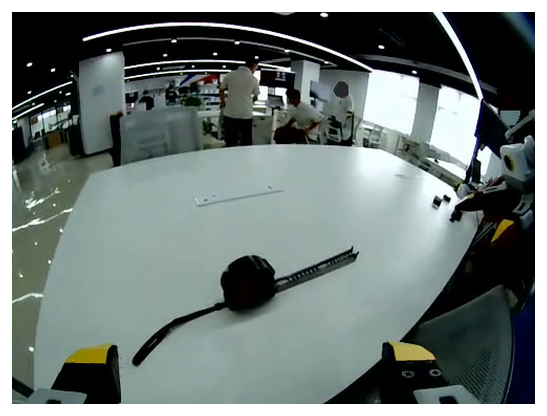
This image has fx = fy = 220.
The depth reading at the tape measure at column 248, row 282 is 31.6 centimeters.
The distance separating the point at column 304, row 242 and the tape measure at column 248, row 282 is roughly 22.4 centimeters.
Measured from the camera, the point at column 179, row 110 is 113.2 centimeters away.
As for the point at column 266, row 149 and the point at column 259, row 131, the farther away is the point at column 259, row 131.
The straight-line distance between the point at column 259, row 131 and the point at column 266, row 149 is 324.2 centimeters.
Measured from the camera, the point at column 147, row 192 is 66.7 centimeters away.
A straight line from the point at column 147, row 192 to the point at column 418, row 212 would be 100.6 centimeters long.
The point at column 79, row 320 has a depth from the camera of 24.4 centimeters.
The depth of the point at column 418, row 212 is 75.9 centimeters.
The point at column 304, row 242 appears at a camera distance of 51.1 centimeters.
